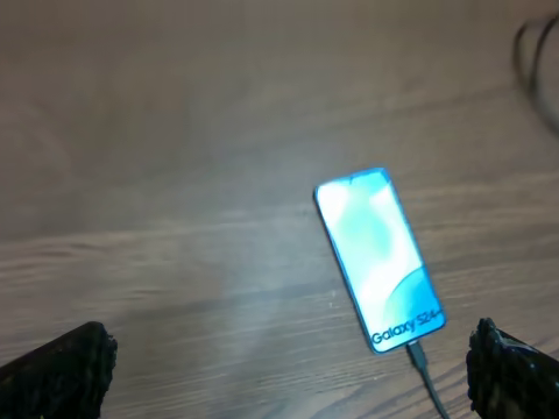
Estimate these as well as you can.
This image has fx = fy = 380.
Distance of the surface at (226, 295) from camera < 0.7 meters? Answer in JSON.
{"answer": true}
what's the real distance the surface at (169, 332) to the surface at (420, 167)
(in m) Answer in JSON.
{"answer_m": 0.281}
The surface at (195, 367) and the surface at (420, 167): which is further from the camera? Answer in JSON.
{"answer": "surface at (420, 167)"}
I want to know how far the surface at (443, 61) is from the camera. (in m) Answer in JSON.
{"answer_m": 0.415}
Depth of the surface at (544, 249) minus depth of the surface at (169, 332)? (in m) Answer in JSON.
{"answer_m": 0.067}
How much distance separates the camera from the surface at (285, 283)? (in m) Answer in JSON.
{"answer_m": 0.331}
